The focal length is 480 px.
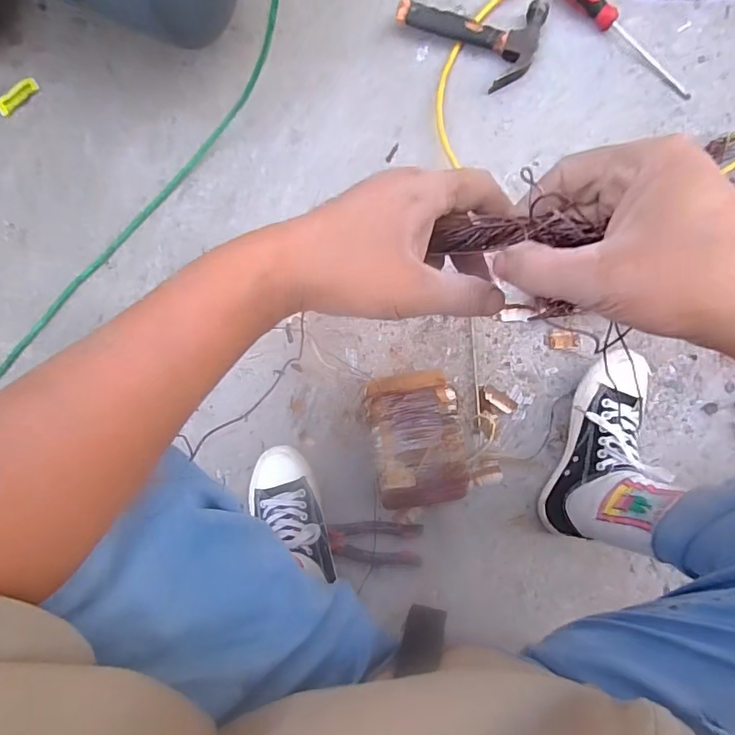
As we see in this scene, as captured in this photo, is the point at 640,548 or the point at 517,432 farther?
the point at 517,432

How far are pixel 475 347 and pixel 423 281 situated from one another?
467 millimetres

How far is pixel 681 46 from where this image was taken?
0.73 m

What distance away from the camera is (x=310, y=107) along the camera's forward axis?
72.8cm

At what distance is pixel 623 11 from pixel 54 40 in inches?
31.61

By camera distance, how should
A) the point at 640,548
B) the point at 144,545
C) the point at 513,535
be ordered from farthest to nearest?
the point at 513,535 > the point at 640,548 > the point at 144,545

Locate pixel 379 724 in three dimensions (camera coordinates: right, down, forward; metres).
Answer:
(0.005, 0.154, 0.189)

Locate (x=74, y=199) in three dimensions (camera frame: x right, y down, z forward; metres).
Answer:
(-0.422, -0.235, 0.717)

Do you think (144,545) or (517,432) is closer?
(144,545)

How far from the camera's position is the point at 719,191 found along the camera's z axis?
0.20m

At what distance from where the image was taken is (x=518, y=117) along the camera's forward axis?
0.72 metres

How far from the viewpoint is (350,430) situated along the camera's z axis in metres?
0.68

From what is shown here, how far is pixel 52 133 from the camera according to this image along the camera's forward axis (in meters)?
0.74

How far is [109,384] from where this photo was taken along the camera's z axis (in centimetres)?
20.0

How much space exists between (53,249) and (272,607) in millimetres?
645

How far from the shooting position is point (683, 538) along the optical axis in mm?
448

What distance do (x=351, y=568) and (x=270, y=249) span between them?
533 mm

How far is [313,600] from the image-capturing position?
354mm

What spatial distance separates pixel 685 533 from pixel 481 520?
0.25 metres

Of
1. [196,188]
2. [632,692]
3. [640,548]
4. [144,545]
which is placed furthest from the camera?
[196,188]

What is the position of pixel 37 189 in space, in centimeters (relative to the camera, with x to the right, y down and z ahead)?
(-47.2, -24.7, 71.3)

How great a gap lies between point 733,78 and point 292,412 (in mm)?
767

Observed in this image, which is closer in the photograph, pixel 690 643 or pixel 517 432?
pixel 690 643
